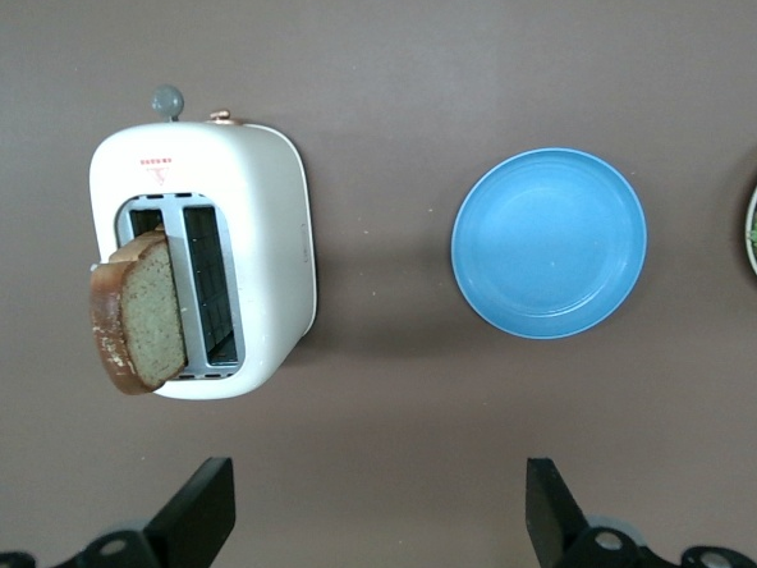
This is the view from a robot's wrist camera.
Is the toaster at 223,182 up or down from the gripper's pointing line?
up
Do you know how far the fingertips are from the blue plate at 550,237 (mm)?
404 mm
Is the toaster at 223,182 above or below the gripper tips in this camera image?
above
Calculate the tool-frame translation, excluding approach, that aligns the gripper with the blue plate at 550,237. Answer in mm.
right by 154 mm and up by 76 mm
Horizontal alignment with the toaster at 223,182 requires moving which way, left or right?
left
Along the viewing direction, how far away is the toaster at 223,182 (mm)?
364 mm
